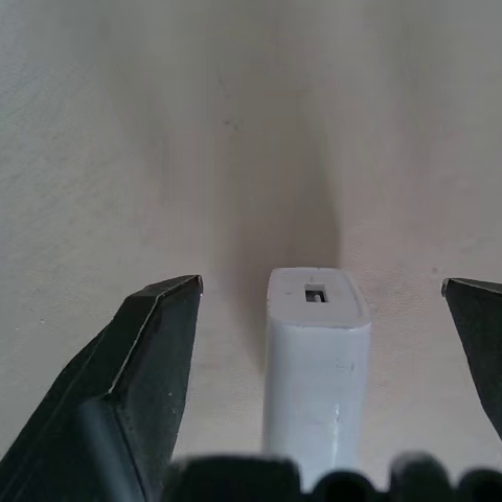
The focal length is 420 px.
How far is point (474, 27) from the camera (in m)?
0.108
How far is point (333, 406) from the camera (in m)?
0.096
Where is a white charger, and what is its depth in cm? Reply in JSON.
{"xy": [318, 344], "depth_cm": 9.0}
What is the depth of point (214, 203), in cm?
11.9
